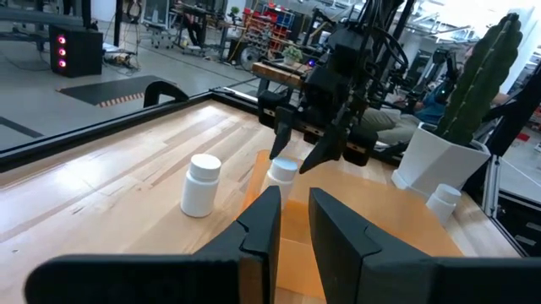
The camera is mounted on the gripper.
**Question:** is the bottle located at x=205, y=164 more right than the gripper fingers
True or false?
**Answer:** false

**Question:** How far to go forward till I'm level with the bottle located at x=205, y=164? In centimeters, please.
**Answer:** 19.7

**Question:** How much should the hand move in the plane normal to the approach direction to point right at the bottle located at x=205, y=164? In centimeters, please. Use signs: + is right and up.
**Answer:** (-8.8, -6.3)

